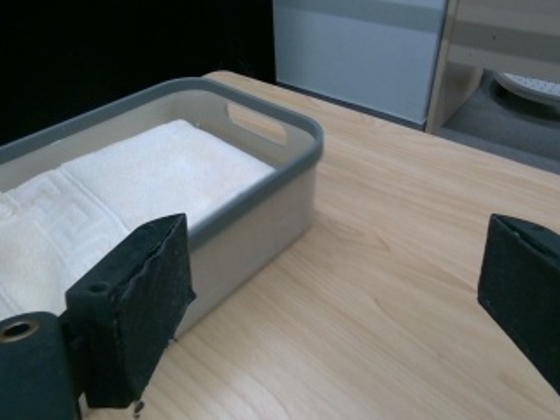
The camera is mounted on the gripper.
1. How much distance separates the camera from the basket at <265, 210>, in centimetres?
about 26.3 cm
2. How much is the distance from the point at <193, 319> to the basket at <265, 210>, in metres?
about 0.089 m
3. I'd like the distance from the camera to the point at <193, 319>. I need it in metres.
about 0.265 m
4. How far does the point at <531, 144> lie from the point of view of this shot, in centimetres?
about 136.9 cm
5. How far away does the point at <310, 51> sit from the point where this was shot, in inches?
about 56.8 in
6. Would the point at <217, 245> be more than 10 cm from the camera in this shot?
yes
